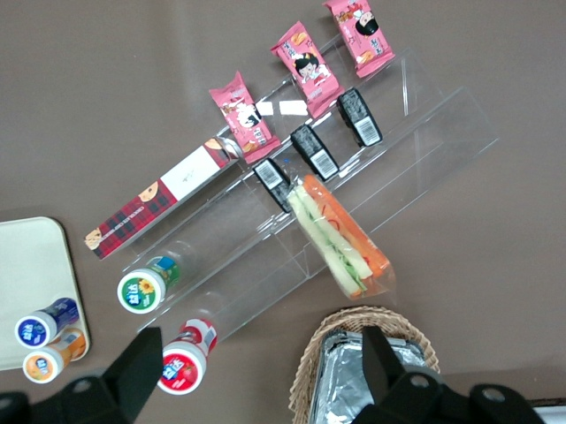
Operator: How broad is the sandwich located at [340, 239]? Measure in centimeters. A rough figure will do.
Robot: 5 centimeters
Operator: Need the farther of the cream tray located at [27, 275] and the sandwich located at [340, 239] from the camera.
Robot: The cream tray
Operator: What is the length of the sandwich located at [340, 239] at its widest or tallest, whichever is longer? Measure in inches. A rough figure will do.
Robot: 6 inches
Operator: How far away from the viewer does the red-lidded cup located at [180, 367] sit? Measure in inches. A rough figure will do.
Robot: 14 inches
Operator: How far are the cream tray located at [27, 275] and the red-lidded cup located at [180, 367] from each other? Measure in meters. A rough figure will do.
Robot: 0.42 meters
